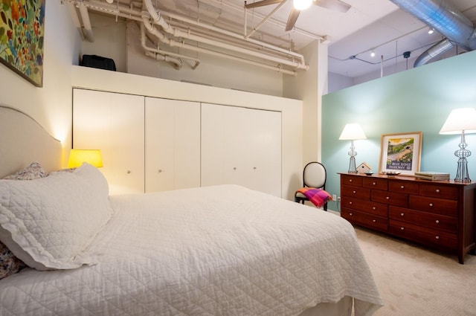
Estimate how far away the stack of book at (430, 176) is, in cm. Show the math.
Edge pixels: (414, 175), (450, 177)
Real span ~ 39.3 cm
Span in pixels = sqrt((450 - 414)**2 + (177 - 175)**2) = 36 px
Focal length ~ 210 px
Distance from the camera = focal length * real span / span in pixels = 210 * 39.3 / 36 = 229.2 cm
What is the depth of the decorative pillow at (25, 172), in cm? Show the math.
Edge pixels: (2, 179), (45, 170)
Real span ~ 23.2 cm
Span in pixels = sqrt((45 - 2)**2 + (179 - 170)**2) = 44 px
Distance from the camera = focal length * real span / span in pixels = 210 * 23.2 / 44 = 110.7 cm
